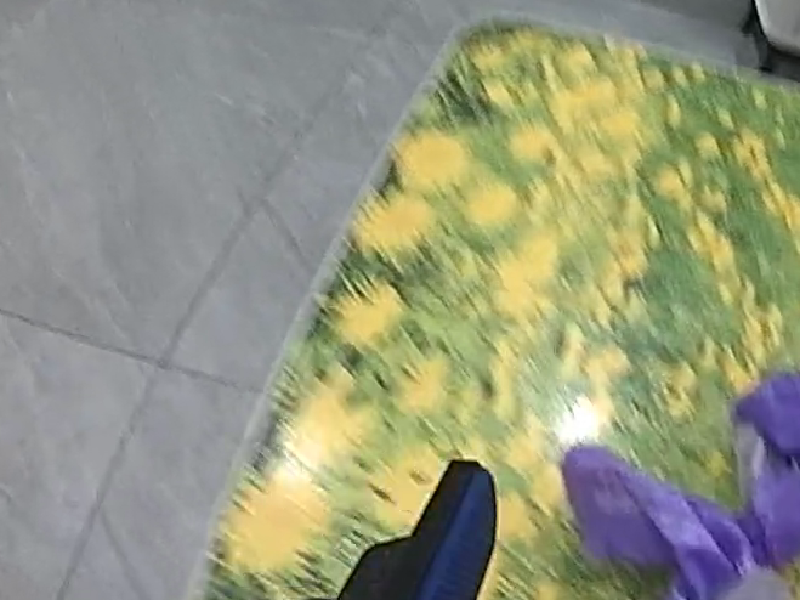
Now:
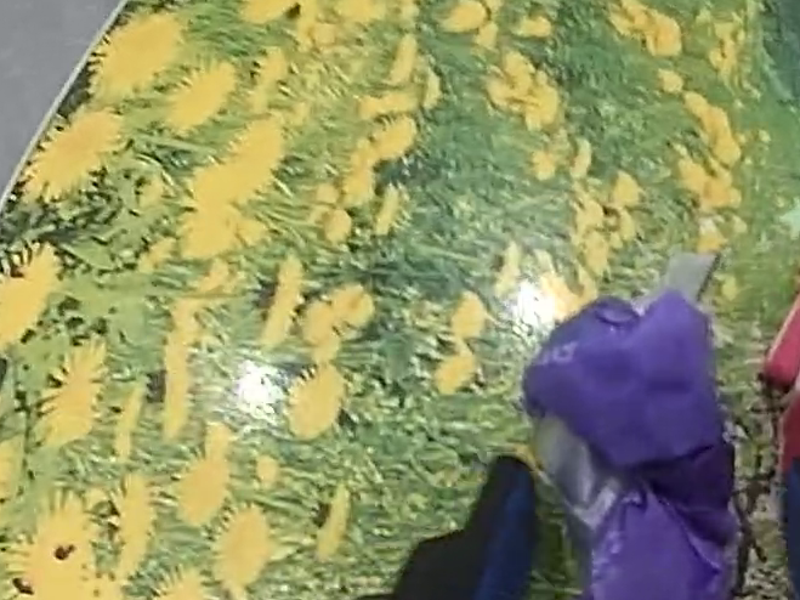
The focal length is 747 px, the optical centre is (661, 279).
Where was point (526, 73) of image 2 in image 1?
[711, 231]
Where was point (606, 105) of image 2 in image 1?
[761, 259]
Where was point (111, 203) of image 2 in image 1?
[433, 266]
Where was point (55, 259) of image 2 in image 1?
[393, 295]
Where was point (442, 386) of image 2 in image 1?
[670, 415]
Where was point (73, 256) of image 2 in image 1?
[408, 296]
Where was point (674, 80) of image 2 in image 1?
out of view
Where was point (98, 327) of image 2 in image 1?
[436, 346]
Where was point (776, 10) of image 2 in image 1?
out of view
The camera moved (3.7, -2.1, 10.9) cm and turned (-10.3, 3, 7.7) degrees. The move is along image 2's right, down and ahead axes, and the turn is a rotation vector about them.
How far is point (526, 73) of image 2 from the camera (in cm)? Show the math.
In image 1: (711, 231)
Lens distortion: too large to triangulate
Depth by eye ≈ 20.5 cm
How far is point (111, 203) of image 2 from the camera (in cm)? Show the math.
In image 1: (433, 266)
Lens distortion: too large to triangulate
Depth by eye ≈ 14.9 cm
